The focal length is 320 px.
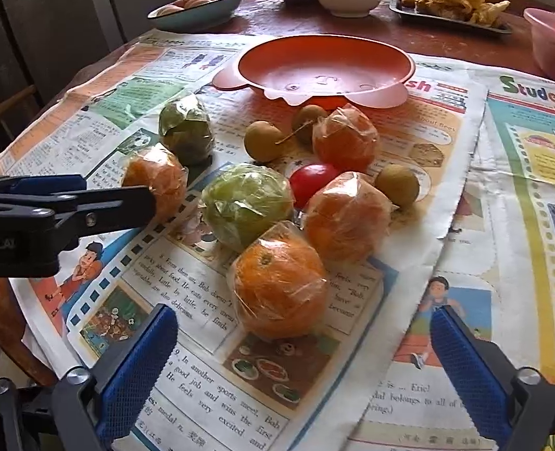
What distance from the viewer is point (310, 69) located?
287 mm

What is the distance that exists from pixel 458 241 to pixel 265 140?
0.424ft

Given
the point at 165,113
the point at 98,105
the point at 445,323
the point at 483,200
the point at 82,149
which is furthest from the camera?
the point at 98,105

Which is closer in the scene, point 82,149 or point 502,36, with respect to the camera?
point 82,149

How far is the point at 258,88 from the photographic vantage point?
227 millimetres

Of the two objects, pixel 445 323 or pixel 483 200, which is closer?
pixel 445 323

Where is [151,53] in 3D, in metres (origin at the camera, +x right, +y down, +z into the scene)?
(-0.203, -0.266, 0.422)

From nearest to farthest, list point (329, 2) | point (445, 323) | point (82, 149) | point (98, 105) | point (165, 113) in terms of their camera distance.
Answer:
point (445, 323) < point (165, 113) < point (82, 149) < point (98, 105) < point (329, 2)

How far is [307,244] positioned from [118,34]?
991 mm

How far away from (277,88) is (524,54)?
0.373 m

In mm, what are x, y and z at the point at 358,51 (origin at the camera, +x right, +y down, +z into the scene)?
(77, -173, 277)

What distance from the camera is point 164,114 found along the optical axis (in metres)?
0.198

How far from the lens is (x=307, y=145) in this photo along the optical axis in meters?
0.213

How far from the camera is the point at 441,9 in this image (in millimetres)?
383

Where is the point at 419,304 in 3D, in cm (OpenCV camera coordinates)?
(6.4, 3.6, 13.3)

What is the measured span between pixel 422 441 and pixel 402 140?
0.184 meters

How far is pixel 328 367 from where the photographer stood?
0.123 metres

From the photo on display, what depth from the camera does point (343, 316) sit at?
0.136 meters

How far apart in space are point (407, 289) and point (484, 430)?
0.276 ft

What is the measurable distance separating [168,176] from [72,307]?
0.322 ft

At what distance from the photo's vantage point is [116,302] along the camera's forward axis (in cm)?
15.7

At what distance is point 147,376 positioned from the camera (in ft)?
0.284

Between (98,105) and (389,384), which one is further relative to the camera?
(98,105)
